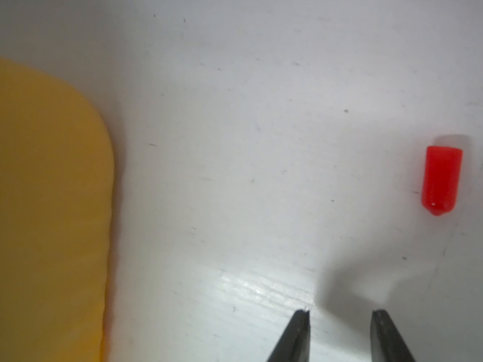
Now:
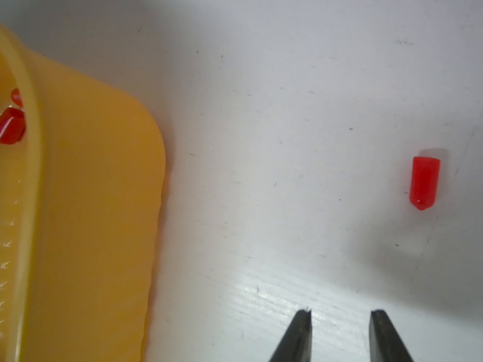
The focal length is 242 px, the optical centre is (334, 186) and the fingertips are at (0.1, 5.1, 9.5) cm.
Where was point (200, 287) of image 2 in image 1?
[166, 305]
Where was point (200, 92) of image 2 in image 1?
[158, 67]
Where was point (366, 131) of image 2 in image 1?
[365, 113]
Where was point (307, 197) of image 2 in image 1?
[292, 197]
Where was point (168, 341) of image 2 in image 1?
out of view
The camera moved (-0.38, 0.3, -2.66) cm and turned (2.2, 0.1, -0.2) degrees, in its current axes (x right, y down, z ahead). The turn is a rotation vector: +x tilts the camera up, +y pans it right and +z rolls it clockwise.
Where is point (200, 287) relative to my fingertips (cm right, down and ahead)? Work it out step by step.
Match in image 1: (166, 305)
Lens distortion: small
With the camera's turn undone = (166, 305) rotated by (-2.2, -0.1, 0.2) degrees = (162, 316)
Parallax in x = 162 − 200 = -38 px
Pixels from centre = 162 − 334 = -172 px
Depth = (focal length × move right − pixels from centre × move ahead) ÷ parallax = (242 × (-0.38) − (-172) × (-2.66)) ÷ (-38) = (-91.96 − 457.52) ÷ (-38) = -549.48 ÷ (-38) = 14.5 cm
Right of the camera ≈ -8.1 cm
Down from the camera ≈ 5.7 cm
Offset = (right, down, depth) − fingertips = (-8.1, 5.7, 14.5) − (0.1, 5.1, 9.5) = (-8.2, 0.6, 5.0) cm
Between the fingers? no
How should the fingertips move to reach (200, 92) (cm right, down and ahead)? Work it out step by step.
Match in image 1: (158, 67)
Lens distortion: small
With the camera's turn undone = (158, 67) rotated by (-2.2, -0.1, 0.2) degrees = (161, 78)
Parallax in x = 161 − 200 = -39 px
Pixels from centre = 161 − 334 = -173 px
Depth = (focal length × move right − pixels from centre × move ahead) ÷ parallax = (242 × (-0.38) − (-173) × (-2.66)) ÷ (-39) = (-91.96 − 460.18) ÷ (-39) = -552.14 ÷ (-39) = 14.2 cm
Right of the camera ≈ -7.9 cm
Down from the camera ≈ -5.1 cm
Offset = (right, down, depth) − fingertips = (-7.9, -5.1, 14.2) − (0.1, 5.1, 9.5) = (-8.0, -10.2, 4.7) cm
Between the fingers? no
